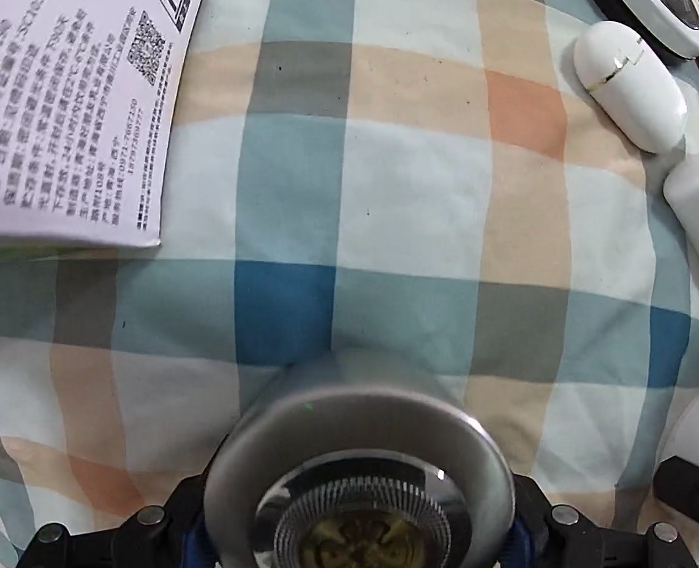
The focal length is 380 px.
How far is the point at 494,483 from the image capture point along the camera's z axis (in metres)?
0.07

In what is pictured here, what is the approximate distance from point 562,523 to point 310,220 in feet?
0.36

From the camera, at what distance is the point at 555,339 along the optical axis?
0.12m

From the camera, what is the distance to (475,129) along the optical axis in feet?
0.39

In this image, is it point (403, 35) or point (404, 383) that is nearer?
point (404, 383)

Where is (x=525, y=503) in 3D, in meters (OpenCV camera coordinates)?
(0.044, 0.053, 0.074)

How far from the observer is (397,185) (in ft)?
0.38

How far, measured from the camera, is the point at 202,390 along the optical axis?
4.51 inches

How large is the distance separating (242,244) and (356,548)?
0.09 meters

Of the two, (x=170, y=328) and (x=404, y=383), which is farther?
(x=170, y=328)

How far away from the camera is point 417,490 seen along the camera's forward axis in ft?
0.21

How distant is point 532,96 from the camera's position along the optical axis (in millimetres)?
118

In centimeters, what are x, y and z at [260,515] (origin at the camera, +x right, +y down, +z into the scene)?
(-1.9, 4.7, 6.5)

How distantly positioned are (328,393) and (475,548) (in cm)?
5.1

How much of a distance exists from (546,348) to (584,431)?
0.04 metres

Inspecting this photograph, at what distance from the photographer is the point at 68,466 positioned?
0.369ft

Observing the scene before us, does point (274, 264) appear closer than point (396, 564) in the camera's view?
No

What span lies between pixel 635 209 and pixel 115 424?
22.3 centimetres

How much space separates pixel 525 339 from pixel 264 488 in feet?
0.32

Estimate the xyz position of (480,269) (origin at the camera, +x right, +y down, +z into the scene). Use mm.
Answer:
(43, -6, 117)

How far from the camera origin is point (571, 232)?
118 mm
